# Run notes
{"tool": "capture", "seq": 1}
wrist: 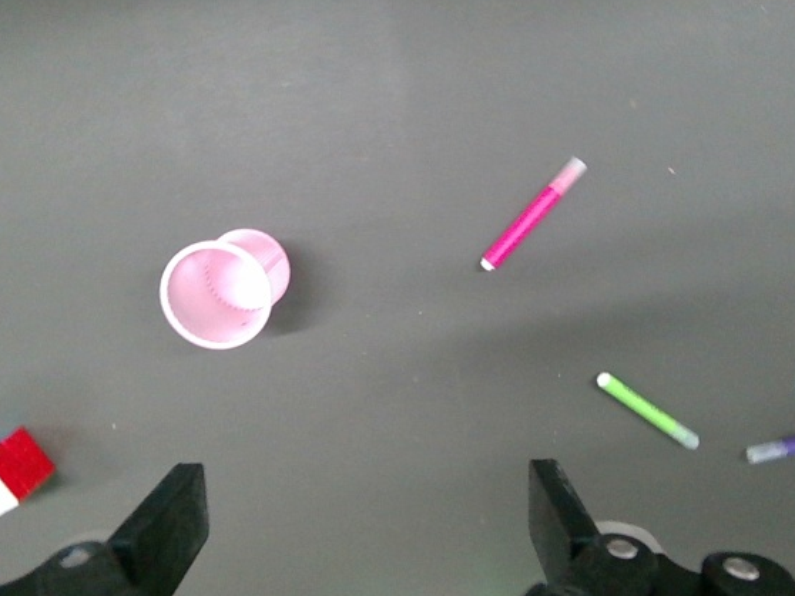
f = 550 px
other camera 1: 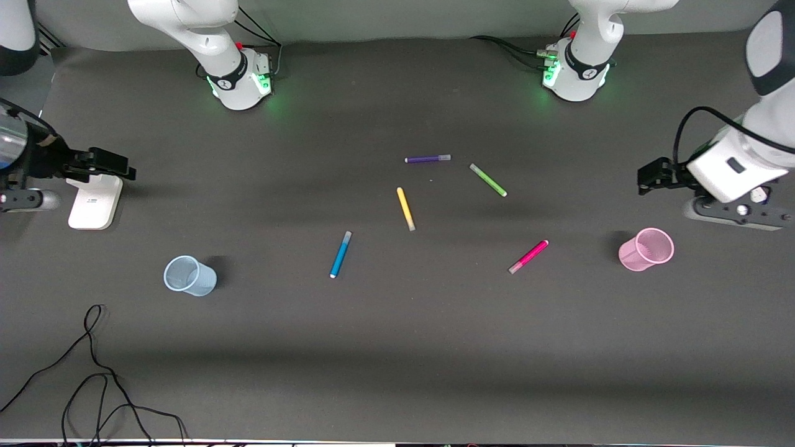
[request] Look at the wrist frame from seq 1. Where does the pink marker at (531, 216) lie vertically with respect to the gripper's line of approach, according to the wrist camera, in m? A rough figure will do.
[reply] 0.10 up
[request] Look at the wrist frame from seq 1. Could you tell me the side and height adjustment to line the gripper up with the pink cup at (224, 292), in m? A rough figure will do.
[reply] 0.17 to the left; 0.03 up
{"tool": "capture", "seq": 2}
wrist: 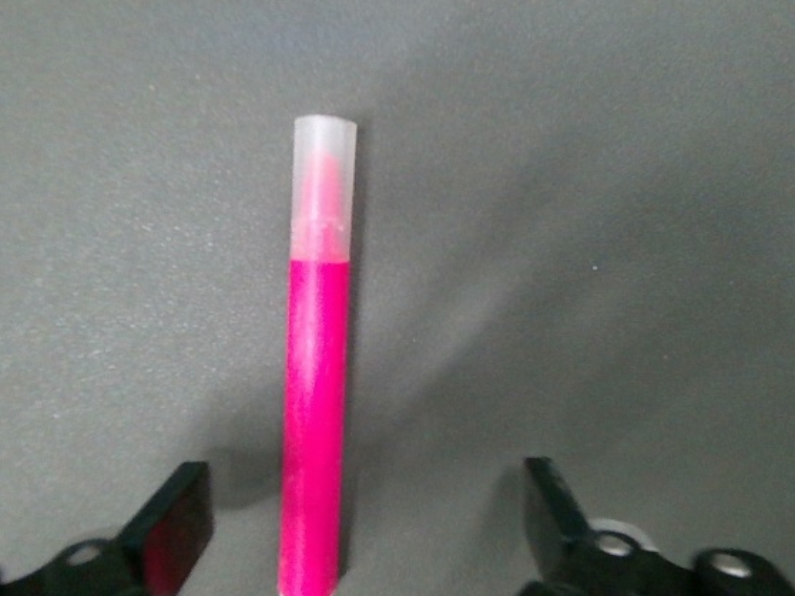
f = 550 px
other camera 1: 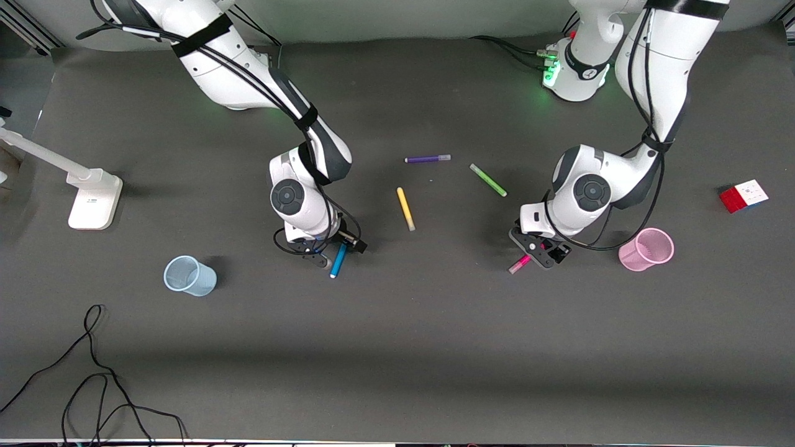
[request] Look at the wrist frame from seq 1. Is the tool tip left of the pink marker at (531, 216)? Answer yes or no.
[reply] Yes
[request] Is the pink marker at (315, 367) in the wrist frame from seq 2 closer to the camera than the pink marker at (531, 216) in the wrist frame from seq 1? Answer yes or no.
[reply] Yes
